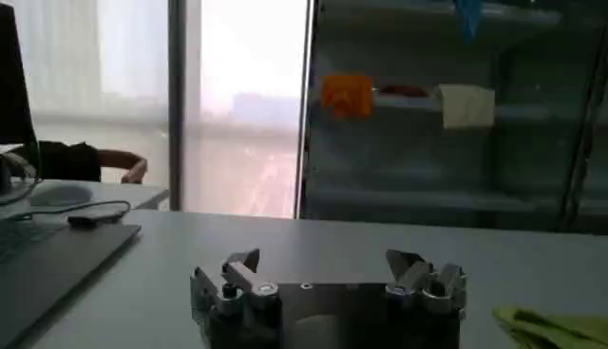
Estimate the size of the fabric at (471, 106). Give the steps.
Real size ~ 19.5 cm
Endpoints: (443, 106), (494, 106)
Size in pixels = 494 - 443 = 51 px
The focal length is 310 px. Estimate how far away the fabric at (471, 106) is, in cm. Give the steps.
Depth = focal length * real size / size in pixels = 310 * 19.5 / 51 = 118.5 cm
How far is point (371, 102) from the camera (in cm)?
112.9
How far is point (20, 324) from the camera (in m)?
0.262
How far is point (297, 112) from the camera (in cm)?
169.2
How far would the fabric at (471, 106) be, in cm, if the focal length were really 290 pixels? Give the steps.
Depth = focal length * real size / size in pixels = 290 * 19.5 / 51 = 110.9 cm
